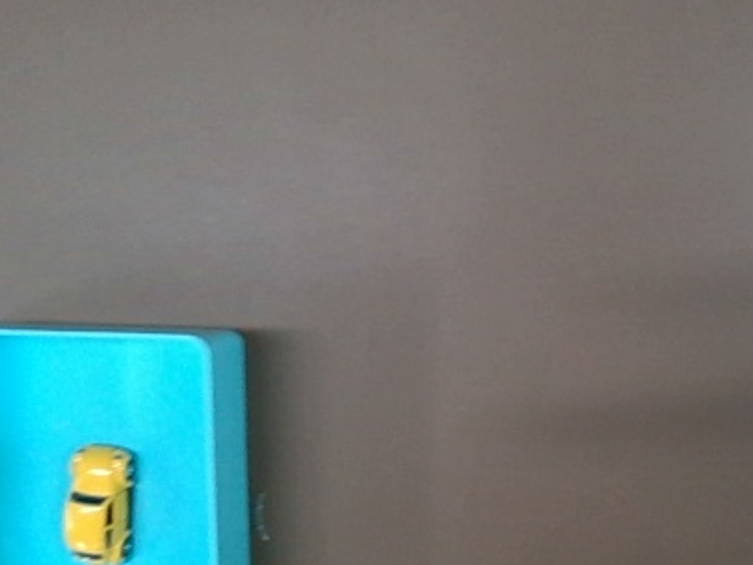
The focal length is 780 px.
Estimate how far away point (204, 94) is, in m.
0.591
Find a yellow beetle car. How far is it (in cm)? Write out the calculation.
Location: (94, 520)
Edges: (67, 505), (130, 508)
Apparent size = √((130 - 67)² + (508 - 505)²) = 63 px
Actual size ≈ 4.9 cm
Distance from the camera = focal length · actual size / apparent size = 780 · 4.9 / 63 = 60.7 cm
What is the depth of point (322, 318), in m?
0.619
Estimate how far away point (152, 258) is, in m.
0.619
